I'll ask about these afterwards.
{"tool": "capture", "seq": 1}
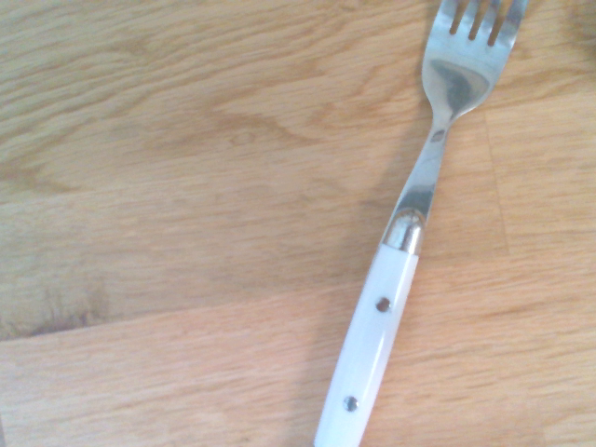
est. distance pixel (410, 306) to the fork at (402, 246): 1.0 inches.
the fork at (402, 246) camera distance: 7.4 inches.
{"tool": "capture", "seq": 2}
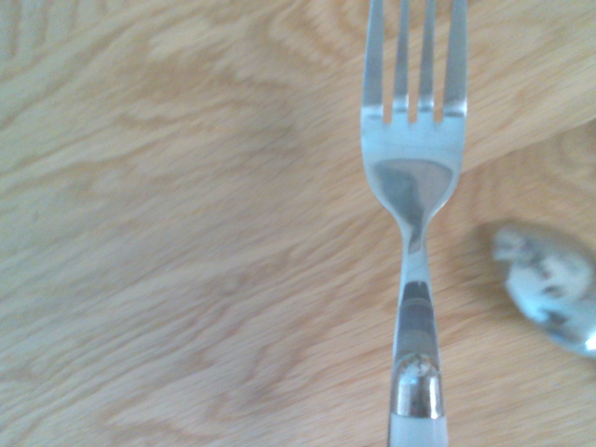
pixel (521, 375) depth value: 7.3 inches.
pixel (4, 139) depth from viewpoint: 8.2 inches.
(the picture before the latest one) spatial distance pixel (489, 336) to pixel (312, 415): 2.7 inches.
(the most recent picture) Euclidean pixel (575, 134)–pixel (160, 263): 5.8 inches.
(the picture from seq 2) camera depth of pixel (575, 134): 7.3 inches.
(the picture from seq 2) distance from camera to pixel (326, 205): 7.7 inches.
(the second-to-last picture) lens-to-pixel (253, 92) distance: 8.1 inches.
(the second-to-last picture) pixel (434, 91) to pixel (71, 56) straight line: 5.3 inches.
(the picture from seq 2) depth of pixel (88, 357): 8.0 inches.
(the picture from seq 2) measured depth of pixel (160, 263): 7.9 inches.
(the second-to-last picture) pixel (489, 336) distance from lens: 7.8 inches.
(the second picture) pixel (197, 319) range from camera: 7.8 inches.
